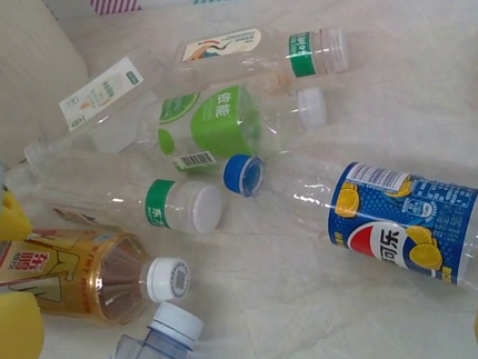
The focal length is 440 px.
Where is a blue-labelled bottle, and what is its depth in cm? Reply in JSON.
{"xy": [471, 238], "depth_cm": 22.7}
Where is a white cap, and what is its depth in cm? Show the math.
Pixel: (172, 321)
Opposite edges: (156, 313), (199, 336)
Size in pixels = √((199 − 156)² + (336 − 313)²) = 49 px
Real size ≈ 3.1 cm
Distance from the camera = focal length × real size ÷ size in pixels = 440 × 3.1 ÷ 49 = 27.8 cm
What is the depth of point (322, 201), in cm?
27.5
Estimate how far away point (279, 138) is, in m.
0.374
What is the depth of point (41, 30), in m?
0.489
